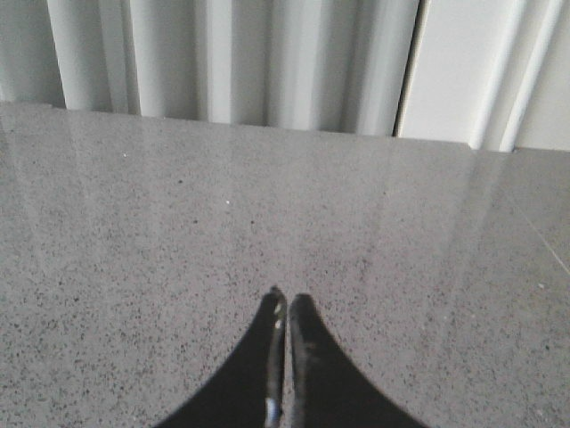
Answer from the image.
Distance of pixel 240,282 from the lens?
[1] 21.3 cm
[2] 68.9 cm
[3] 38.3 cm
3
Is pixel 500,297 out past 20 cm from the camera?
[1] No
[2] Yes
2
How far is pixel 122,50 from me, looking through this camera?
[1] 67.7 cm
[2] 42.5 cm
1
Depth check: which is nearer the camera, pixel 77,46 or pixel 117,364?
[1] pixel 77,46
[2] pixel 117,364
2
